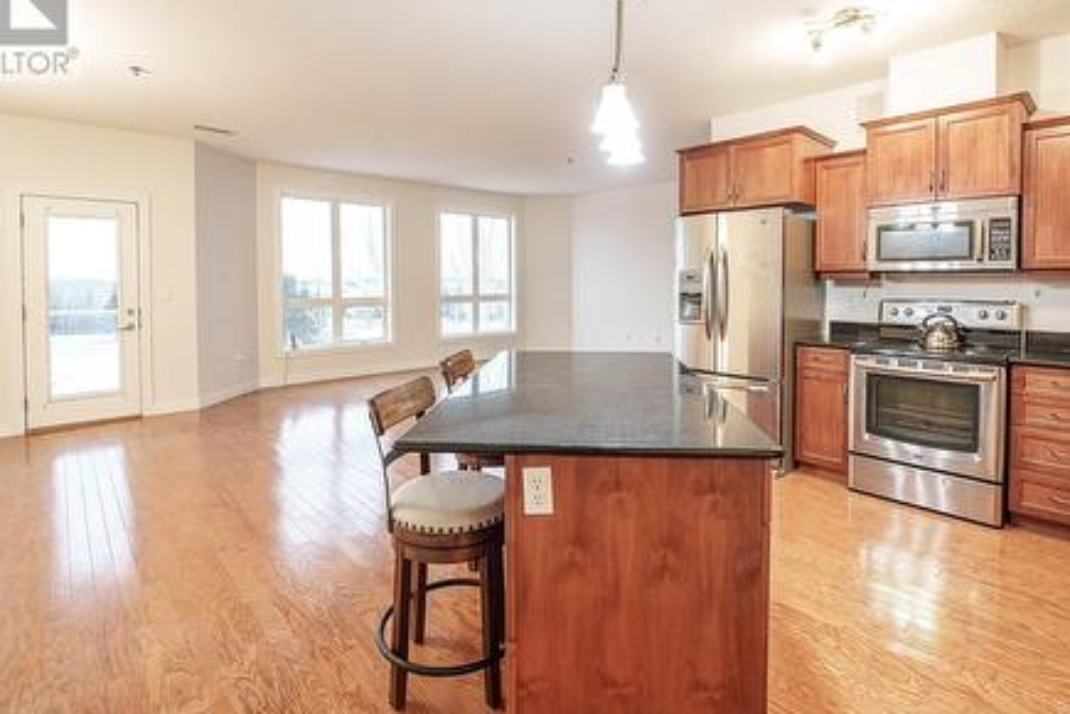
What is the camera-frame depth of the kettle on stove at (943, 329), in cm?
361.1
